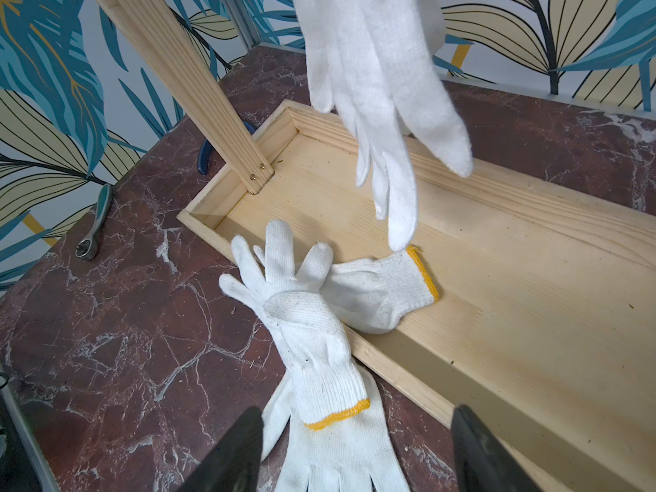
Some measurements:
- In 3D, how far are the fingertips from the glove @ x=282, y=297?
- It's 20.6 cm.
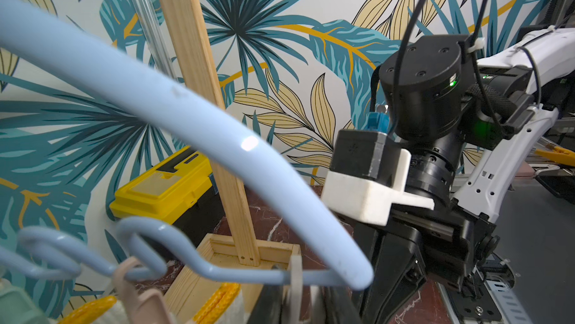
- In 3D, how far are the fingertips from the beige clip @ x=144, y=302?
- It's 6.0 cm.
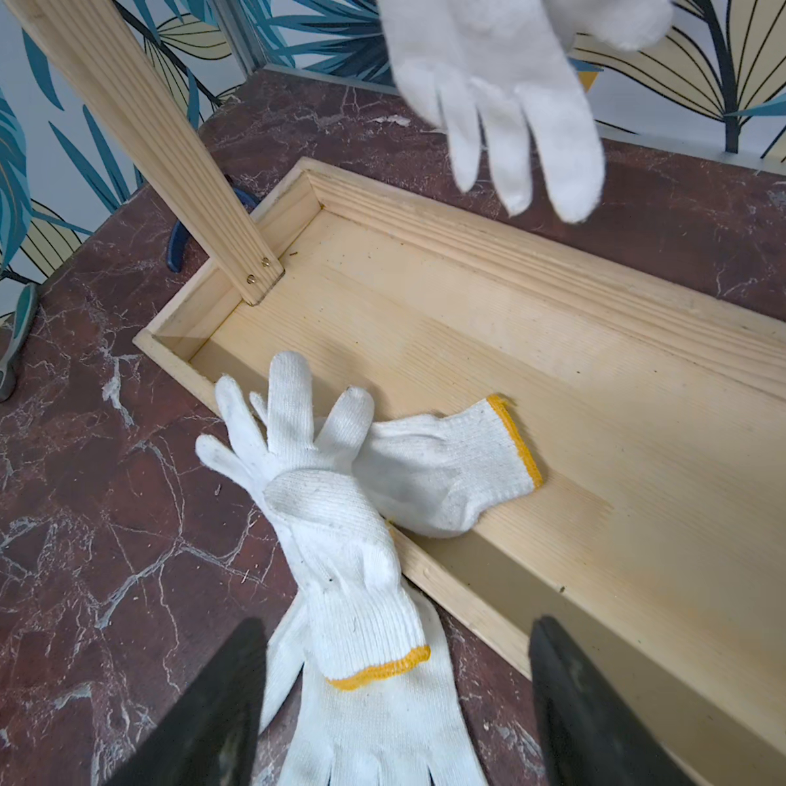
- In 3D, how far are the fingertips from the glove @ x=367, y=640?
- It's 19.5 cm.
